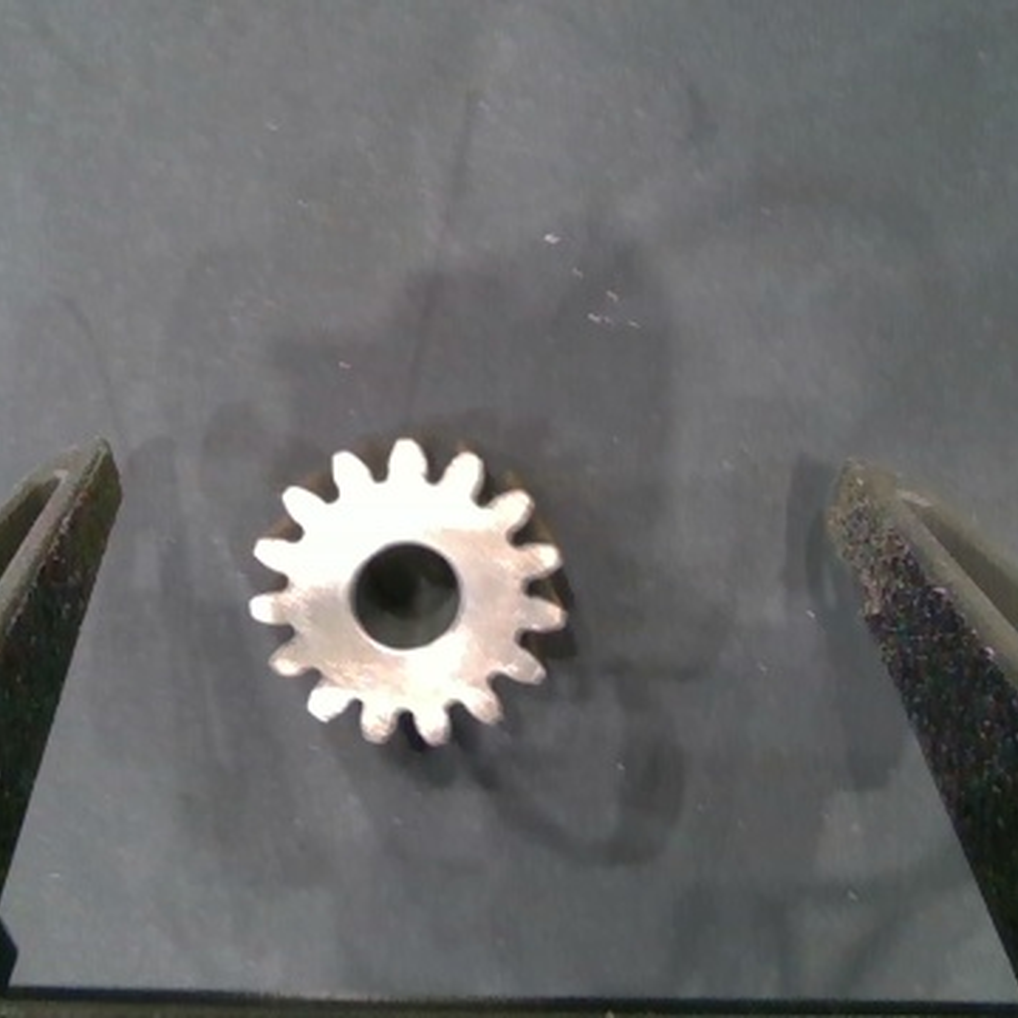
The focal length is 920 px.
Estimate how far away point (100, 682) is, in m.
0.153
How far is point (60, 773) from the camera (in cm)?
15.6
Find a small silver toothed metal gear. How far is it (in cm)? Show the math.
Location: (408, 510)
Edges: (403, 709), (416, 444)
Span in pixels = sqrt((416 - 403)^2 + (709 - 444)^2) = 265 px
Physical span ≈ 4.0 cm
Distance = focal length * physical span / span in pixels = 920 * 4.0 / 265 = 13.9 cm
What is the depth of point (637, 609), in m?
0.147
